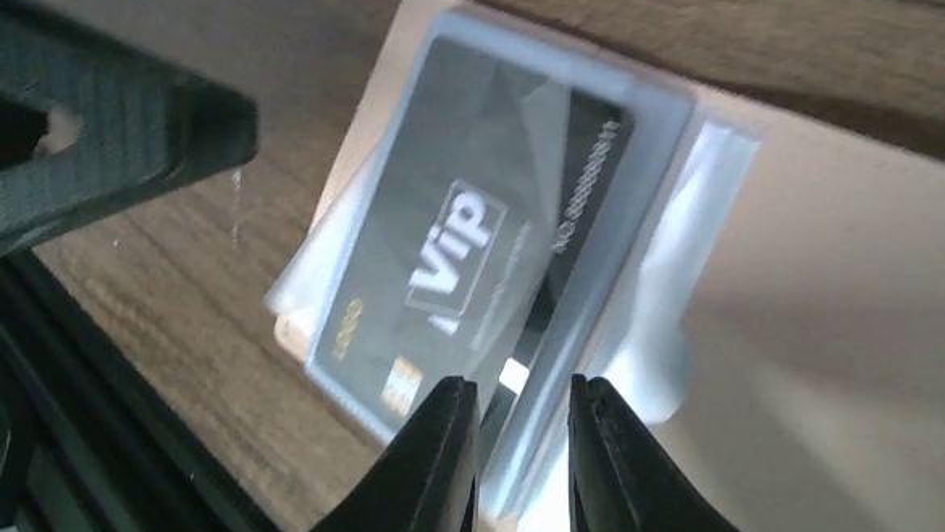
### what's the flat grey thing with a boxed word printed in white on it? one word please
card

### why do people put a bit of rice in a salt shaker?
to soak up moisture

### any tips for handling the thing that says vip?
grip it gently by its edges so it doesn't bend or get scratched.

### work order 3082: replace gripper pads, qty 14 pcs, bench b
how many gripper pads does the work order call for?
it calls for 14 pcs of gripper pads.

### After going 20 millimeters forward, am I still short of the card at 453,253?
yep

### Figure out whether the card at 453,253 lies left or right of the hand.
left

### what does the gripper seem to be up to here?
picking up the vip card

